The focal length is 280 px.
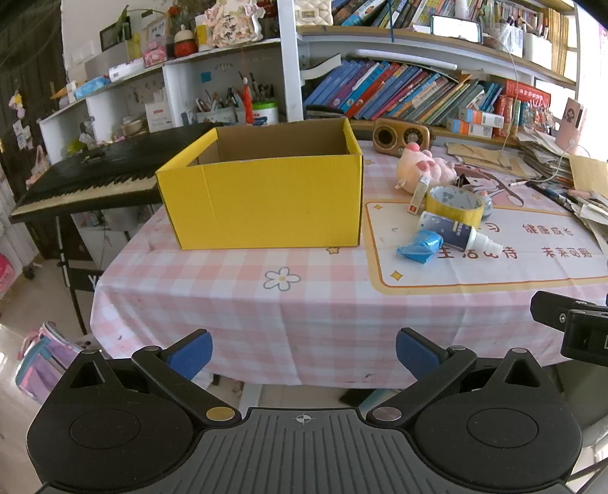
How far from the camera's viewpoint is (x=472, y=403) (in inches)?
2.23

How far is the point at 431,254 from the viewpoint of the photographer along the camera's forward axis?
0.307 m

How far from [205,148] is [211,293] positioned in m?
0.252

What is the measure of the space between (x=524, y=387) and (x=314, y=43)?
1.060m

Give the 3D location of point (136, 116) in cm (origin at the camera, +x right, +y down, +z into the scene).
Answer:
(-68.9, -59.8, 89.9)

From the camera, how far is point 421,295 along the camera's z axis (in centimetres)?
27.9

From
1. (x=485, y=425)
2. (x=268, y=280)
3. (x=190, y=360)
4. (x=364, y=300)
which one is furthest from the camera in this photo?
(x=268, y=280)

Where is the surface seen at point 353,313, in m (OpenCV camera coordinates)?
(0.049, 0.052, 0.284)

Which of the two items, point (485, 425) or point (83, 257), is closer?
point (485, 425)

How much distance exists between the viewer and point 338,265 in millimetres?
323

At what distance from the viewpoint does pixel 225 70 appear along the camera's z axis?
0.858m

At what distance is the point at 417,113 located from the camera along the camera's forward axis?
0.726 m

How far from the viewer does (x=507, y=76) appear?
649 millimetres

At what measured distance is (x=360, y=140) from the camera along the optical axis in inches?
28.06

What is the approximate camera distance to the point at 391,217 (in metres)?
0.398

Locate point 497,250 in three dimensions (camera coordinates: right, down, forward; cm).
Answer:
(24.9, -1.6, 30.7)

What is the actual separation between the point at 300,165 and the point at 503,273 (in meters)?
0.277

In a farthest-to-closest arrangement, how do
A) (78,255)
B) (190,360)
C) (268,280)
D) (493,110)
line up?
(78,255), (493,110), (268,280), (190,360)

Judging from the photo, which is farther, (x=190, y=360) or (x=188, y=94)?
(x=188, y=94)

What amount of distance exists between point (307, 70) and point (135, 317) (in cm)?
72.1

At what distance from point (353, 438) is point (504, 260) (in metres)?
0.367

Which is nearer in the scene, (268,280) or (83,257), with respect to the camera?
(268,280)

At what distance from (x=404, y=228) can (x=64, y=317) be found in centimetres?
178.7
